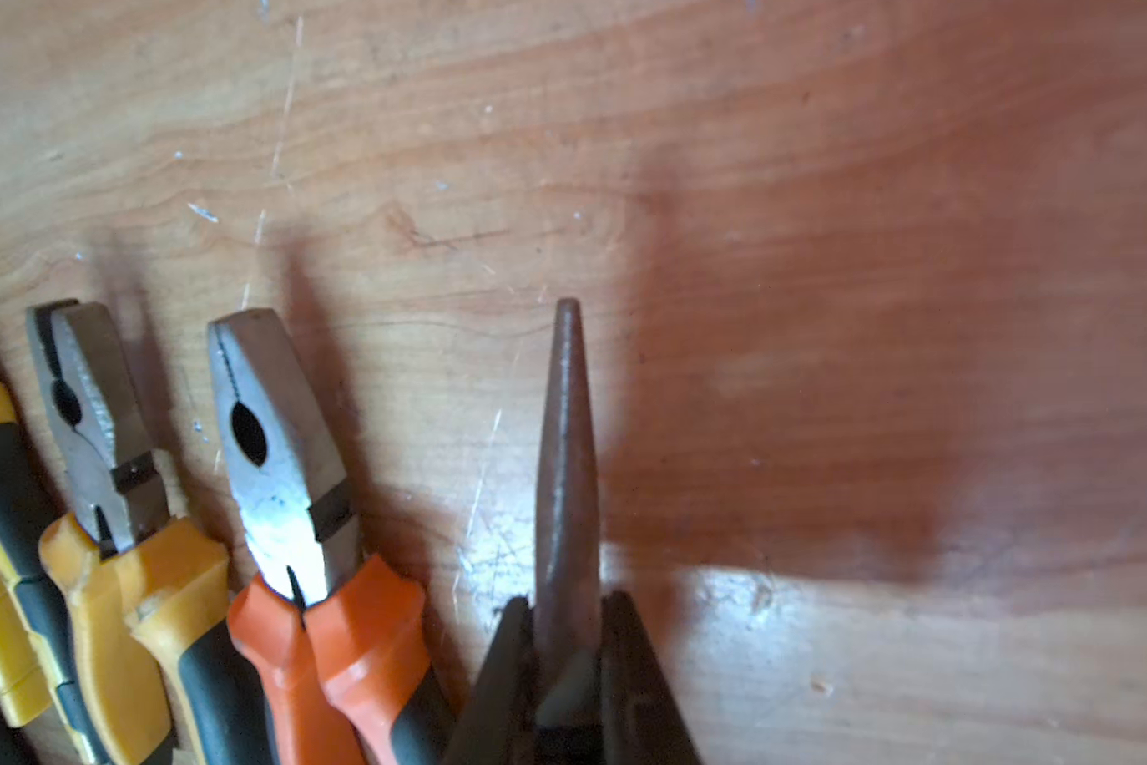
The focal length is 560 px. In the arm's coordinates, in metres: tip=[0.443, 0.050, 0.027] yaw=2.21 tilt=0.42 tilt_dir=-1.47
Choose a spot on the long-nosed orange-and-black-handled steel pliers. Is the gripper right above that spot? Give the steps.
Long-nosed orange-and-black-handled steel pliers: at (327, 621)
Where the gripper would land: (599, 569)
Error right in the image ≈ -0.053 m
Error up in the image ≈ -0.016 m
Image right, in the arm's axes = (cos(yaw), sin(yaw)) = (cos(2.21), sin(2.21)) = (-0.597, 0.803)
Image up, in the arm's axes = (-sin(yaw), cos(yaw)) = (-0.803, -0.597)
Move = error right * image right + error up * image up = -0.053 * (-0.597, 0.803) + (-0.016) * (-0.803, -0.597) = (0.044, -0.033) m
New position = tip + move = (0.443, 0.050) + (0.044, -0.033) = (0.487, 0.017) m
Length of the move = sqrt(0.044^2 + (-0.033)^2) = 0.055 m
Lined up (within 0.02 m)? 0.055 >= 0.02, so no
